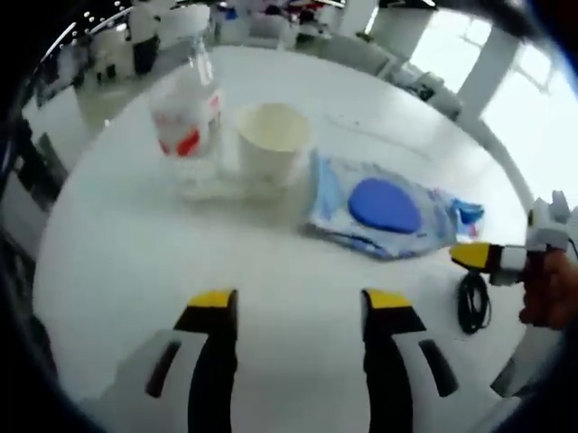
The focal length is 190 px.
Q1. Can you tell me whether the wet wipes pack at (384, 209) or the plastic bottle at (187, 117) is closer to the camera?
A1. The plastic bottle.

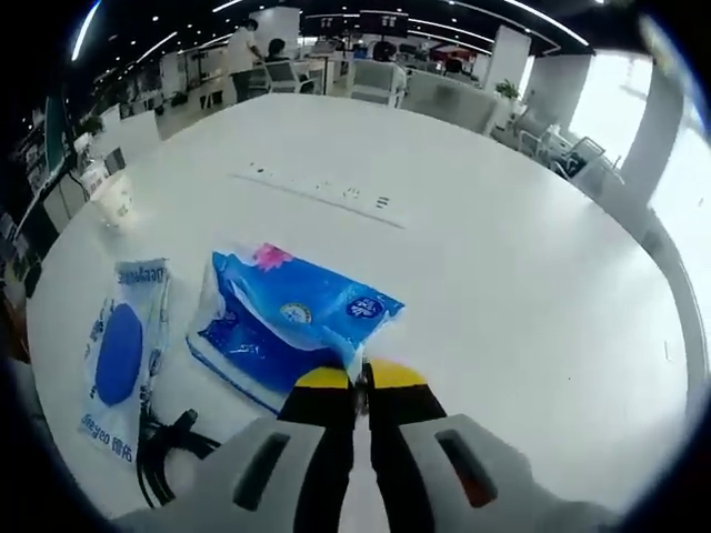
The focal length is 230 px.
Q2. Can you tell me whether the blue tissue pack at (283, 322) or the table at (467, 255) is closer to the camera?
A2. The blue tissue pack.

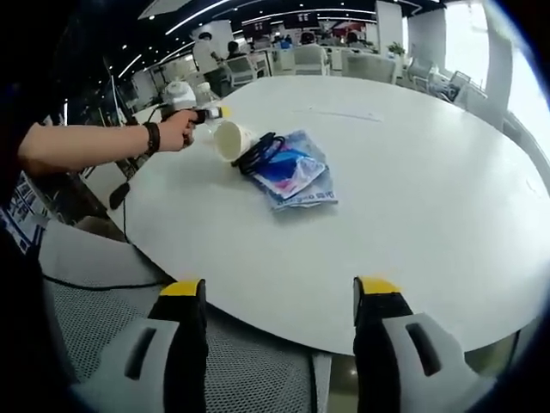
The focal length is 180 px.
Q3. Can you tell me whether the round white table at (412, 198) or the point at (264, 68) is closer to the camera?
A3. The round white table at (412, 198).

